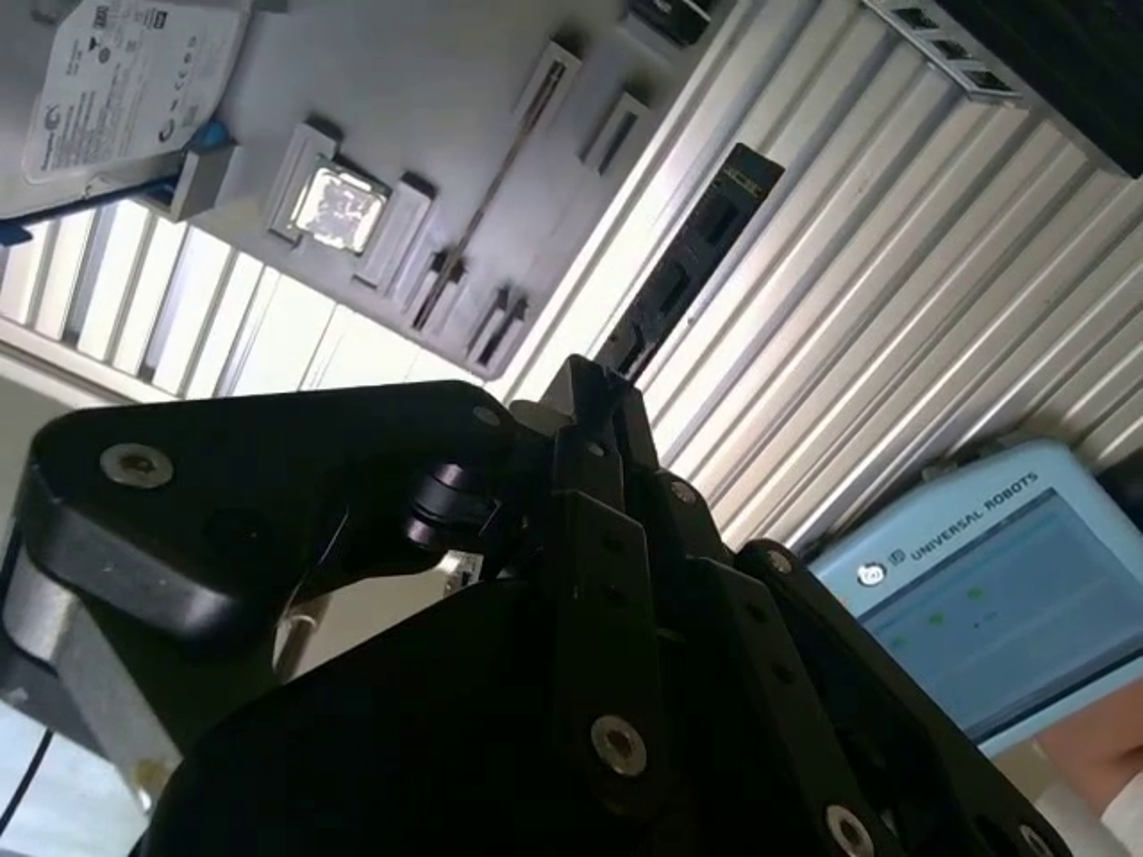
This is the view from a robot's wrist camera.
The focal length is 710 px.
[INFO] true length of the ram @ (688,259): 2.0 in
